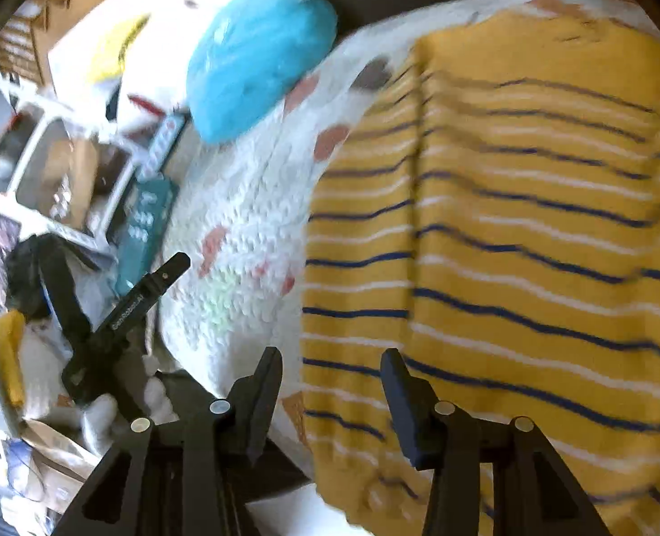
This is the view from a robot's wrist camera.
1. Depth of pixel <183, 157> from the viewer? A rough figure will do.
Around 61cm
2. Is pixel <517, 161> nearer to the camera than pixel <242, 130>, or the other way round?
Pixel <517, 161>
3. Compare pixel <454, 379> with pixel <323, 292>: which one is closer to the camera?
Pixel <454, 379>
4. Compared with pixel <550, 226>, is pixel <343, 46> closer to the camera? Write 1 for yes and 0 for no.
0
